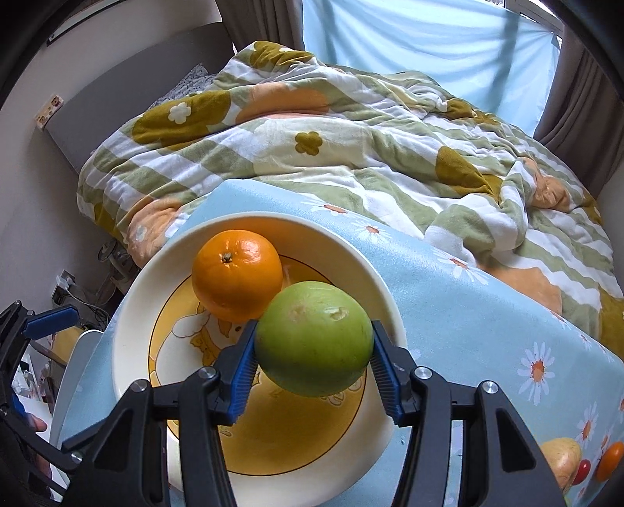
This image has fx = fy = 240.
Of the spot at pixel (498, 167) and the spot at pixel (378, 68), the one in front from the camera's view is the spot at pixel (498, 167).
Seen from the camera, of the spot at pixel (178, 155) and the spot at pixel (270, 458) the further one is the spot at pixel (178, 155).
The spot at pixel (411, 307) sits 159 mm from the camera.
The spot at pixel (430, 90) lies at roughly 637 mm from the camera.
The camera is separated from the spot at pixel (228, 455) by 113 mm.
